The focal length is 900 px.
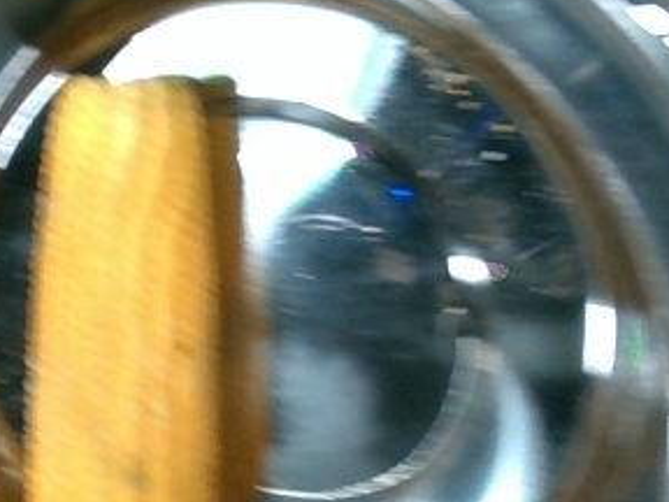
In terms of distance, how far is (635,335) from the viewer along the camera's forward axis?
208 mm

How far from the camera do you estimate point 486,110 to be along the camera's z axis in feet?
0.752

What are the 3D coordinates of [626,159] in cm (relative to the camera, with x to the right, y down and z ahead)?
(4.8, -1.5, 16.0)

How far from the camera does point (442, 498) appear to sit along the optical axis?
25.6 cm

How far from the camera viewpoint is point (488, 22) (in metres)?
0.159

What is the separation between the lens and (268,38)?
24.3cm

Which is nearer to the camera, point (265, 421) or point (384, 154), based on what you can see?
point (384, 154)

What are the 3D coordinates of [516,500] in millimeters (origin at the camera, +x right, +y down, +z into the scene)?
(45, 63, 238)

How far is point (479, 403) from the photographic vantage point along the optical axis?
25.0 centimetres

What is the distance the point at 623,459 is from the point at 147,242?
4.66 inches

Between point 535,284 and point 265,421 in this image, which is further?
point 265,421

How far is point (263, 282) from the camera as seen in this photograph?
26.2 cm

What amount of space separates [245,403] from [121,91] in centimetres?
10.2

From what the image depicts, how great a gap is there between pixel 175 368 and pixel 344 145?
3.07 inches

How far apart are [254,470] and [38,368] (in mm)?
82

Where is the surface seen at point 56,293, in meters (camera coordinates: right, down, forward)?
(-0.069, 0.011, 0.217)

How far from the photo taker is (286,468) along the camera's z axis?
0.271 metres

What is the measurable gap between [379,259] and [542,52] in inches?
4.16

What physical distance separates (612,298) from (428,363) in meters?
0.055

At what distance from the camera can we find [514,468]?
9.52 inches
